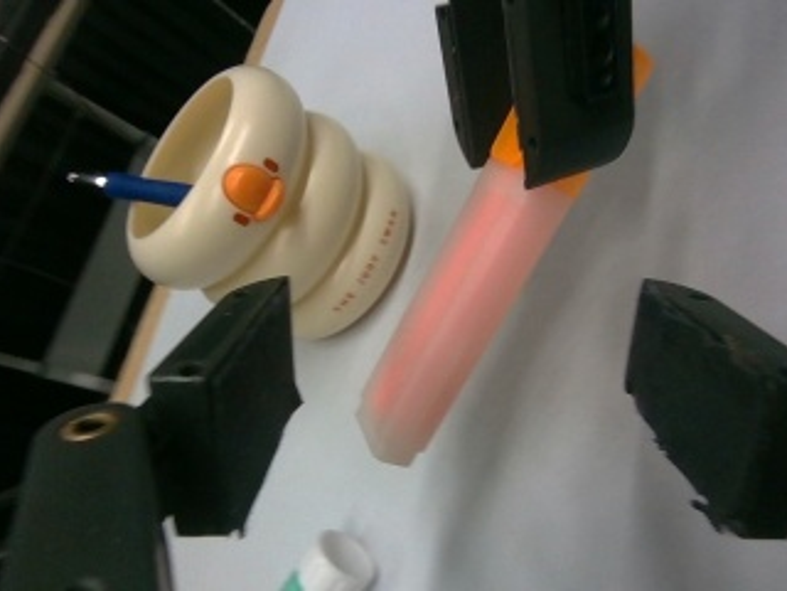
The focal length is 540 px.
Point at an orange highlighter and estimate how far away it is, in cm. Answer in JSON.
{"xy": [510, 220], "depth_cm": 12.4}
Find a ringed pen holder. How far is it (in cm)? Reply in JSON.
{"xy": [291, 210], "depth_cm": 21.1}
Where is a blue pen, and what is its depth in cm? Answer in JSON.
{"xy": [121, 185], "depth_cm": 23.4}
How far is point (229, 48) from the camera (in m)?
2.408
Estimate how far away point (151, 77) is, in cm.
214.1
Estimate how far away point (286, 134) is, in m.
0.204
